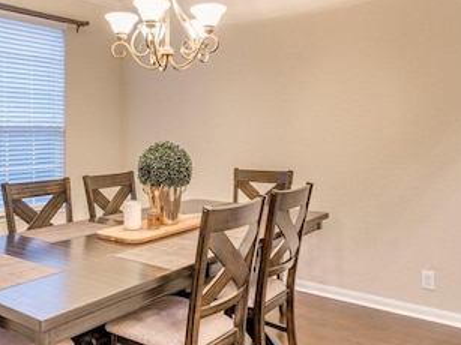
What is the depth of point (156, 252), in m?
2.104
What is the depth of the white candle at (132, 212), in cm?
245.5
